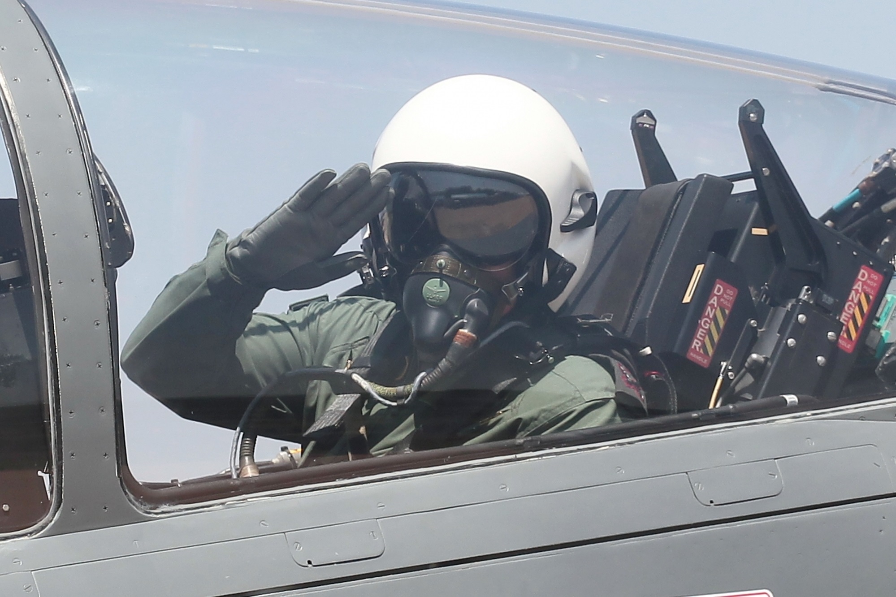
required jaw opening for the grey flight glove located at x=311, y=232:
11 cm
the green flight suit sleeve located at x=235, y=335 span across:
18 cm
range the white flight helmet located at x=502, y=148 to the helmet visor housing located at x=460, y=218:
11 cm
